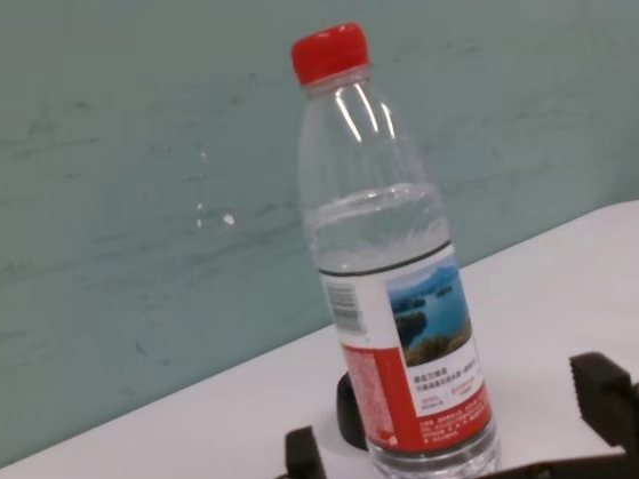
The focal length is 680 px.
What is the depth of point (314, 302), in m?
0.629
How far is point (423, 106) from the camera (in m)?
0.657
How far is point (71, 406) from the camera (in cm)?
54.1
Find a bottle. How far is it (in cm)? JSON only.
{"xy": [397, 297], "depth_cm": 29.3}
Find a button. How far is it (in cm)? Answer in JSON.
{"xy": [345, 405], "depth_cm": 40.9}
